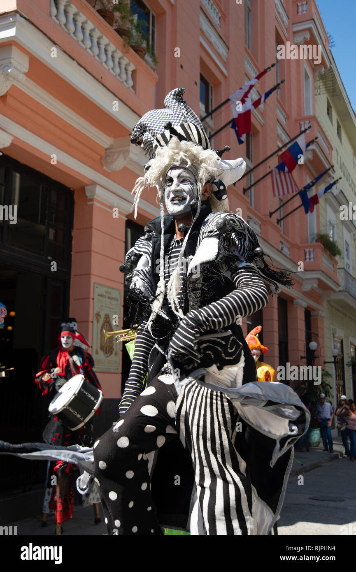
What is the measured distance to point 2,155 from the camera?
258 inches

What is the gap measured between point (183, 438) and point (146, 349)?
529 millimetres

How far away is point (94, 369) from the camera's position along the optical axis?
7.42 m

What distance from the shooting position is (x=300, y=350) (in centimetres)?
1883

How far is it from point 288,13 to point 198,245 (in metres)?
21.6

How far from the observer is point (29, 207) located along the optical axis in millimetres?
7160

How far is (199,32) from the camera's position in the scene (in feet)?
38.6

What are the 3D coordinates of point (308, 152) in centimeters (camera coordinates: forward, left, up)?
(2028, -503, 515)

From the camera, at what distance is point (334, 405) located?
72.7 feet

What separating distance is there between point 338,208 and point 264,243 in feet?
39.5

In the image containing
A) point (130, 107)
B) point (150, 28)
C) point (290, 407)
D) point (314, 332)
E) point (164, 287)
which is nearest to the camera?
point (290, 407)

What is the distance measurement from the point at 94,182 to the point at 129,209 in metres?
0.90

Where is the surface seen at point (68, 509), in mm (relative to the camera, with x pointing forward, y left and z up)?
(5188, 1079, -2209)

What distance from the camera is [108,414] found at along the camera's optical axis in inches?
295

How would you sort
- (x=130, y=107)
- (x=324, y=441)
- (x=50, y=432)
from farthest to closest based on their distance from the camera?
(x=324, y=441) > (x=130, y=107) > (x=50, y=432)

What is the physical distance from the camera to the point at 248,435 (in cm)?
216

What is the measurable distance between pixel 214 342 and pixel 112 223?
6.27 meters

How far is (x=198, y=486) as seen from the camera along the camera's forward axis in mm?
2160

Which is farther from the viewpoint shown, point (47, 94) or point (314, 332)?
point (314, 332)

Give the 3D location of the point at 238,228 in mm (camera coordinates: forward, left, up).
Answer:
(2371, -274, 262)

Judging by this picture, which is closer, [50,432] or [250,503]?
[250,503]

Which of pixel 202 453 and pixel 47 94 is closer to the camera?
pixel 202 453

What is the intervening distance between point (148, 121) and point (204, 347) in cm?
133
